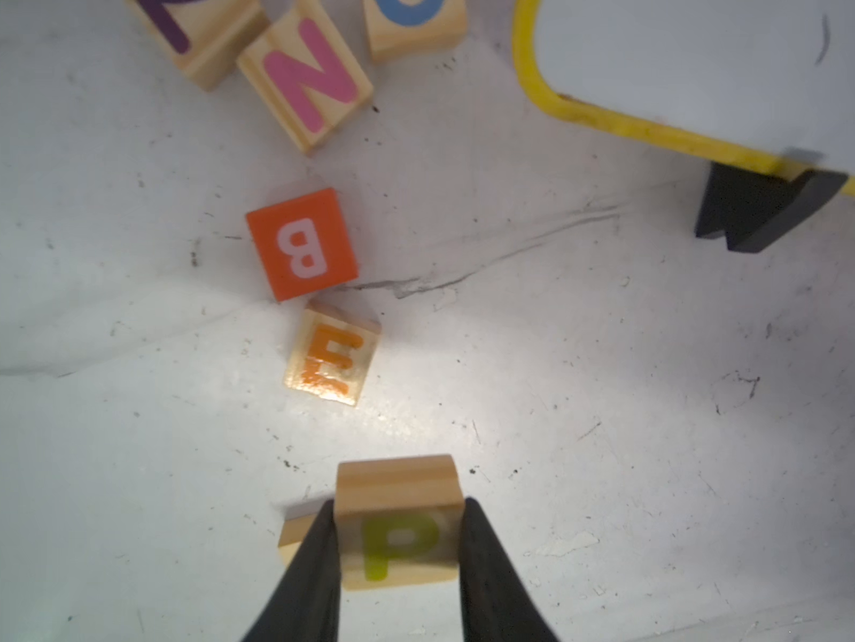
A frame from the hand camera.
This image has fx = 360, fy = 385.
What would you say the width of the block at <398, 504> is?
29 mm
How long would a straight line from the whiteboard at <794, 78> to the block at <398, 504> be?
152 mm
